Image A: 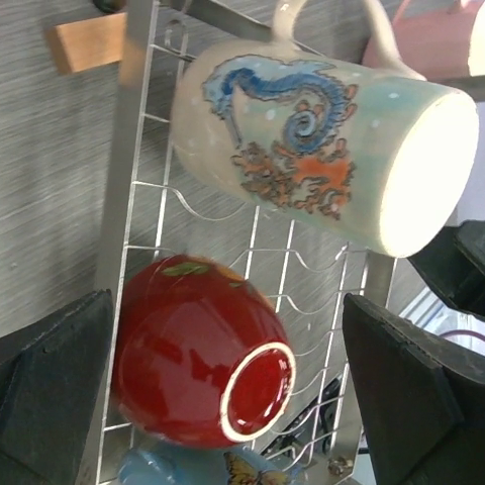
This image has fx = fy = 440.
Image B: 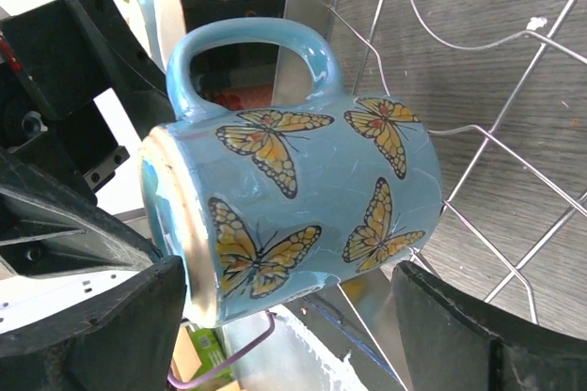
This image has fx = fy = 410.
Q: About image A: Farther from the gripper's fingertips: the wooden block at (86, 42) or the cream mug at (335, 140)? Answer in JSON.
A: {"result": "wooden block"}
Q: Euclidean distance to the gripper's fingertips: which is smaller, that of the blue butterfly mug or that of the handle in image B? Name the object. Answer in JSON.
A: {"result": "blue butterfly mug"}
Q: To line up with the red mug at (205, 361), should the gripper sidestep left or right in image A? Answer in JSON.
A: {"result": "left"}
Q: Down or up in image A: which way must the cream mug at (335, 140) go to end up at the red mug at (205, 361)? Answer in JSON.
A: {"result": "down"}
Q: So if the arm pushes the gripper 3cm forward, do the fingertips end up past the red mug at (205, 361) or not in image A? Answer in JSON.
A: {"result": true}
